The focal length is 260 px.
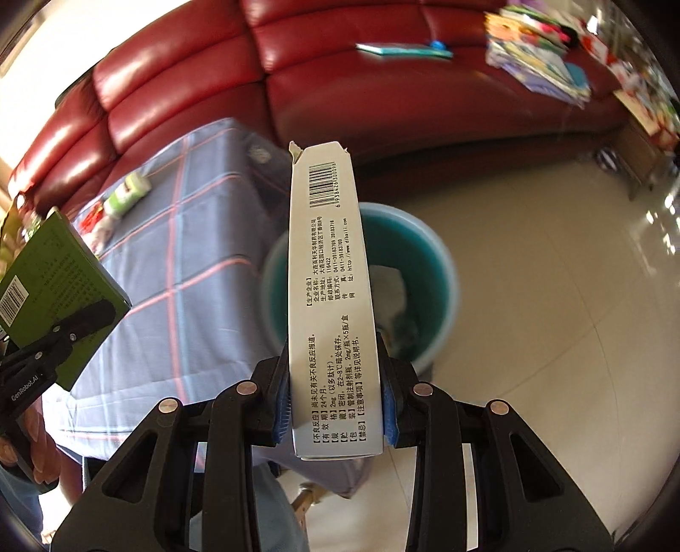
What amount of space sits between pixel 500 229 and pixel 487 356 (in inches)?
16.98

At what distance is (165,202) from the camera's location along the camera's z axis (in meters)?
0.35

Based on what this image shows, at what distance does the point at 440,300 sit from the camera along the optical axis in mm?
295

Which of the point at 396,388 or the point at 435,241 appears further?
the point at 435,241

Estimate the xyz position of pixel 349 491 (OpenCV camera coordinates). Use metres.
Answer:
(0.020, 0.252, 0.229)

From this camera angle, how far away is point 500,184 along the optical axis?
0.82m

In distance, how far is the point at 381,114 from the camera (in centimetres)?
49.4

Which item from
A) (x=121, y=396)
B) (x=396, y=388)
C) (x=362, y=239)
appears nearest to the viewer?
(x=396, y=388)

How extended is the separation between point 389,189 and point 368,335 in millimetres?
630

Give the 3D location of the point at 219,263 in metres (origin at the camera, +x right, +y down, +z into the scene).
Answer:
(-0.124, -0.014, 0.268)

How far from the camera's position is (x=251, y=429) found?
2.53 inches

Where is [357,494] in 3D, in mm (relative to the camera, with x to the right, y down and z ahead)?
(65, 564, 498)

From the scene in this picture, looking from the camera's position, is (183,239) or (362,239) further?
(183,239)

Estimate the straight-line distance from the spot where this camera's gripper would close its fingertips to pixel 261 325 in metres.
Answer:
0.15

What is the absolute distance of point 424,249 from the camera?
313 millimetres

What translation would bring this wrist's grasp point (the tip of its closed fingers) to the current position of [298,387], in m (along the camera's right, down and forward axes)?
(-0.013, 0.004, -0.041)

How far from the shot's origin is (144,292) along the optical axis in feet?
0.91

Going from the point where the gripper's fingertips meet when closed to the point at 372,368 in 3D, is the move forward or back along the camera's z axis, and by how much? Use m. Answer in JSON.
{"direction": "back", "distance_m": 0.042}

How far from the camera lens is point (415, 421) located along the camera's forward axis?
6.8cm

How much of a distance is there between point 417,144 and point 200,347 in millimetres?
588

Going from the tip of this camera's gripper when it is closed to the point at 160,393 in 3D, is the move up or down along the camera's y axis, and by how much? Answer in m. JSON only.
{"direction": "down", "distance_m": 0.089}

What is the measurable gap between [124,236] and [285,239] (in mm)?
300

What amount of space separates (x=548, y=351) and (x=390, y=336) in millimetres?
576

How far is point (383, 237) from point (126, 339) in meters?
0.38

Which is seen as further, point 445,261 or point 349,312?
point 445,261

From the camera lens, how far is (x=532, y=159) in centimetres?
65.1

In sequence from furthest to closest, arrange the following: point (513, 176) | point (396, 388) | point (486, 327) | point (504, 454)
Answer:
1. point (513, 176)
2. point (486, 327)
3. point (396, 388)
4. point (504, 454)
